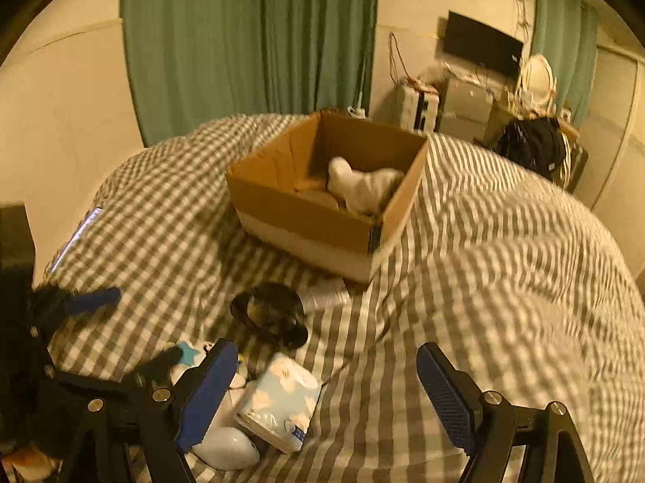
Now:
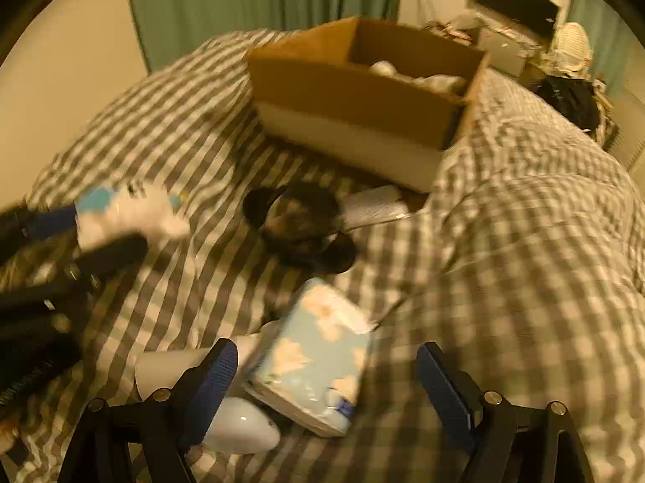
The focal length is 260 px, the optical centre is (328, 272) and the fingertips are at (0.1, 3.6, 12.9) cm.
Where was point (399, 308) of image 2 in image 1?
[342, 370]
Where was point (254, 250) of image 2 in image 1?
[239, 331]
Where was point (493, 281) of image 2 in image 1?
[403, 350]
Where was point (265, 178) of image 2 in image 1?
[245, 272]
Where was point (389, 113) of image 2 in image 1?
[329, 232]
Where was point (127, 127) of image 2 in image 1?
[135, 225]
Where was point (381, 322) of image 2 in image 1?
[328, 380]
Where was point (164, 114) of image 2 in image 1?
[163, 214]
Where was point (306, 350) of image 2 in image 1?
[272, 397]
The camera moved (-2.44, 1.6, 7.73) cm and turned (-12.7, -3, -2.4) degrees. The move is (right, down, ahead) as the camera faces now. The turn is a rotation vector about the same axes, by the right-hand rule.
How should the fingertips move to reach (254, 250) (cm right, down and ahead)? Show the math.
Same point in image 1: (239, 331)
Lens distortion: too large to triangulate
Depth ≈ 19.2 cm
Right of the camera ≈ -5.6 cm
Down from the camera ≈ -1.7 cm
From the fingertips = (right, down, depth) - fingertips = (-5.6, -1.7, 19.2) - (0.1, 3.6, 12.9) = (-5.7, -5.3, 6.3) cm
Between the fingers? no
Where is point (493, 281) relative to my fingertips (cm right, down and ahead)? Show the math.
Same point in image 1: (403, 350)
Lens distortion: too large to triangulate
Depth ≈ 12.5 cm
Right of the camera ≈ 9.3 cm
Down from the camera ≈ 0.5 cm
From the fingertips = (right, down, depth) - fingertips = (9.3, 0.5, 12.5) - (0.1, 3.6, 12.9) = (9.2, -3.1, -0.4) cm
Between the fingers? no
